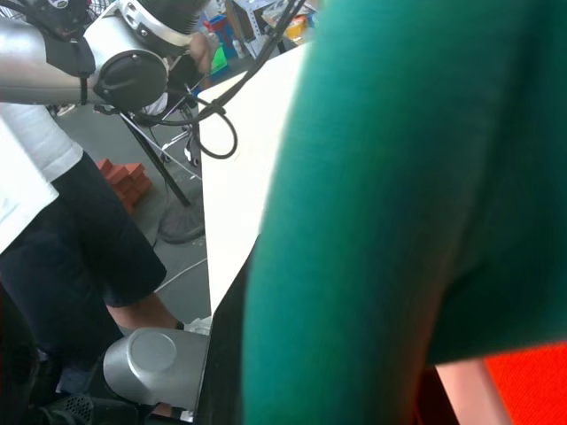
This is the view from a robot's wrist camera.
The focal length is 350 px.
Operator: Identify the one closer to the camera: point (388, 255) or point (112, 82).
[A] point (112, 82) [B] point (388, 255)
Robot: [B]
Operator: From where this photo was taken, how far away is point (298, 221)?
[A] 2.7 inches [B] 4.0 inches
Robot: [A]
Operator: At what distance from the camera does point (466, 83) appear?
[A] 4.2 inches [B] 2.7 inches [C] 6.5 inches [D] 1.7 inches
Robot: [B]
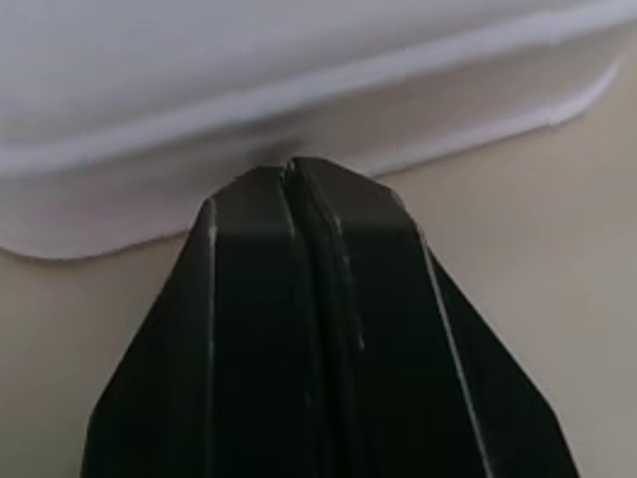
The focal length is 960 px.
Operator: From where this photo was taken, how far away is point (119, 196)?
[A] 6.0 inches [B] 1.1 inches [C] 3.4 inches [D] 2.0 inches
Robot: [C]
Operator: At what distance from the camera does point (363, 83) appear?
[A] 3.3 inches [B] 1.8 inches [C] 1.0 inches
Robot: [A]
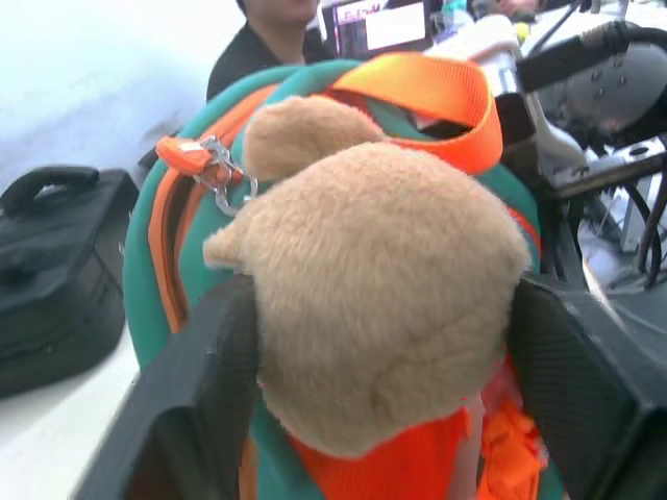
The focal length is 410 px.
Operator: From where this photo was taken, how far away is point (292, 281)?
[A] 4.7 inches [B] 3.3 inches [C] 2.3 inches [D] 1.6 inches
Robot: [B]
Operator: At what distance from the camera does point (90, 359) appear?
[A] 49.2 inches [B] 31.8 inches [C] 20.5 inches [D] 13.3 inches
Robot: [C]
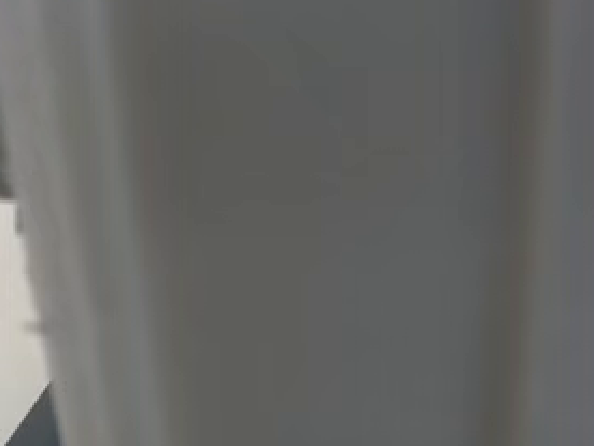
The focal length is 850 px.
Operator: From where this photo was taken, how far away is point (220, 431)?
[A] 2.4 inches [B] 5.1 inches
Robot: [A]
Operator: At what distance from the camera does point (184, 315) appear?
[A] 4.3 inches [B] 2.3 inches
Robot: [B]
